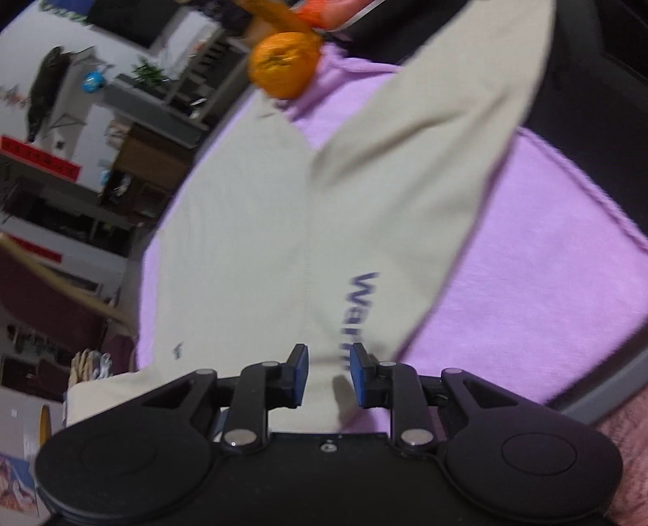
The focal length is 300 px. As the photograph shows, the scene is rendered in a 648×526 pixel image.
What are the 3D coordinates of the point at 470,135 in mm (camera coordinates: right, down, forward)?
(94, -98, 171)

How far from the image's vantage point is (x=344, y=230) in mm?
228

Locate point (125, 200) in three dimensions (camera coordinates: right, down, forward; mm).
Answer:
(-1810, -707, 2149)

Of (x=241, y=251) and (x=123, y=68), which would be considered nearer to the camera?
(x=241, y=251)

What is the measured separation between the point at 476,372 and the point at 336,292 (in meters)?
0.113

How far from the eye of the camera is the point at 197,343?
344 millimetres

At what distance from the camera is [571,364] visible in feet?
0.331

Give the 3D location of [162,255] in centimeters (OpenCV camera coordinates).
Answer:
(-35.5, -5.3, 56.7)

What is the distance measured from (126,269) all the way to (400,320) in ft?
12.980

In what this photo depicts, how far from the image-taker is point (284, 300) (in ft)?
0.829

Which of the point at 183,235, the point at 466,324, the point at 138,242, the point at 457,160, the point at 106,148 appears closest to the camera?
the point at 466,324

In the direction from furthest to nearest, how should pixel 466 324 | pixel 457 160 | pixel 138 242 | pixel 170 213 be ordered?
pixel 138 242, pixel 170 213, pixel 457 160, pixel 466 324

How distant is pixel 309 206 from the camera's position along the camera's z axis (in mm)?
264

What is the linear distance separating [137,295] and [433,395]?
9.470ft

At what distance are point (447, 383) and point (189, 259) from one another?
17.33 inches

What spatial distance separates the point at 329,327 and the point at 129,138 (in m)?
2.410

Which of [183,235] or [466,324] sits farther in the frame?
[183,235]

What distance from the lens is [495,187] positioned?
152 millimetres

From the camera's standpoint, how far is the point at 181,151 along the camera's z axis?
208.7 centimetres

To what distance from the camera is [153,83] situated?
5.394 feet

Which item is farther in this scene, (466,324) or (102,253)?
(102,253)

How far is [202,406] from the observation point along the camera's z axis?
7.1 centimetres

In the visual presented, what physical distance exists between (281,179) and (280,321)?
6.19 inches
